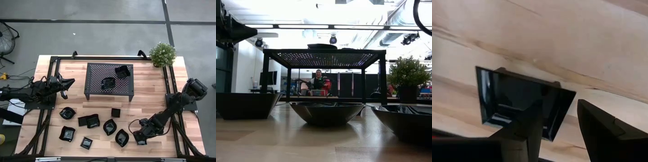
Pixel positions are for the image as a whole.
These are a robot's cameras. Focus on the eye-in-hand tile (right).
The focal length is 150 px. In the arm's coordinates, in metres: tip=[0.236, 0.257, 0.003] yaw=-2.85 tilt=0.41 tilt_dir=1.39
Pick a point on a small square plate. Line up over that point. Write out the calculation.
Small square plate: at (521, 103)
Spot straight below the gripper: (563, 102)
Gap right in the image ≈ -0.032 m
Gap up in the image ≈ -0.005 m
Image right, in the arm's axes = (cos(yaw), sin(yaw)) = (cos(-2.85), sin(-2.85)) = (-0.958, -0.287)
Image up, in the arm's axes = (-sin(yaw), cos(yaw)) = (0.287, -0.958)
Move = gap right × image right + gap up × image up = -0.032 × (-0.958, -0.287) + (-0.005) × (0.287, -0.958) = (0.029, 0.014) m
Target = tip + move = (0.236, 0.257) + (0.029, 0.014) = (0.265, 0.271) m
Distance to move = √(0.029² + 0.014²) = 0.032 m
Lined up to begin with (within 0.02 m)? 0.032 ≥ 0.02, so no
